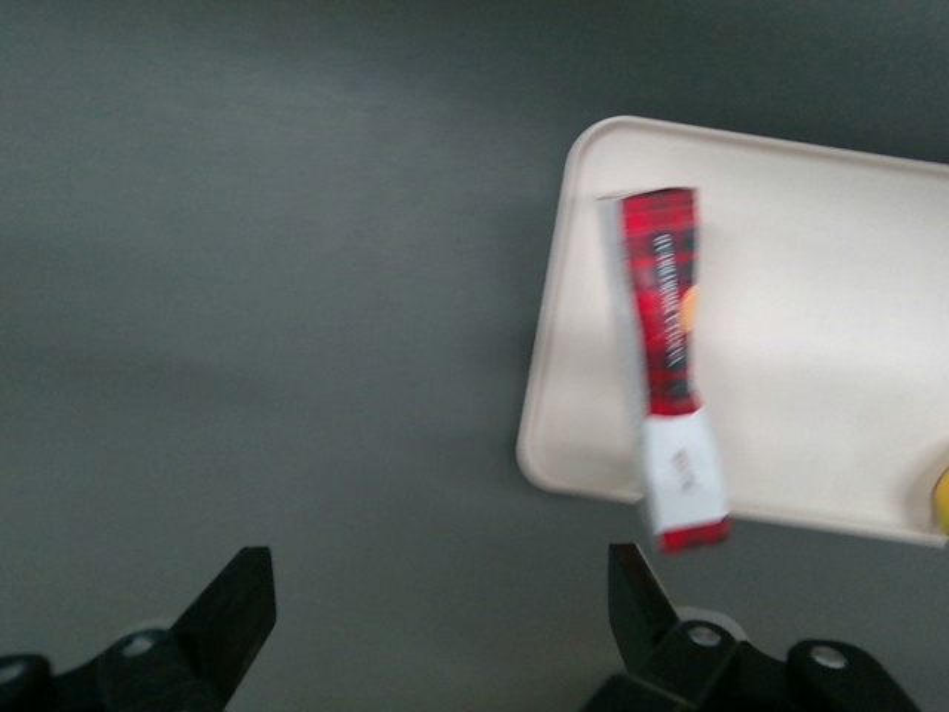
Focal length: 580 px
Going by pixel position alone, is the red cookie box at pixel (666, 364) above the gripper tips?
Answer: yes
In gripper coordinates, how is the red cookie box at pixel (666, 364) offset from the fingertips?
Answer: 12.0 cm to the right, 2.5 cm up and 16.9 cm forward
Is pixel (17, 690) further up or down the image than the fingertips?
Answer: down
